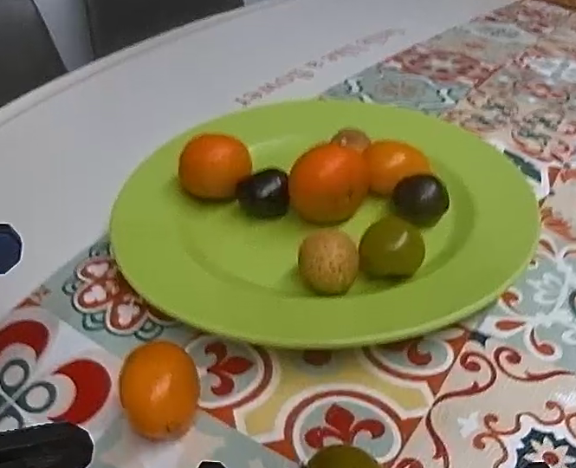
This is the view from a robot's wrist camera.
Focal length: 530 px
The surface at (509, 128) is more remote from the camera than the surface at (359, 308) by 157 mm.
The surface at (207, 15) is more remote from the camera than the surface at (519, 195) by 849 mm.
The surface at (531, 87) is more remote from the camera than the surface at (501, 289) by 240 mm.
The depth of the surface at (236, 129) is 334 mm.
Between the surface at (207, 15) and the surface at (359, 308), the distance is 1059 mm.
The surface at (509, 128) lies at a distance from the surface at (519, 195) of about 127 mm.
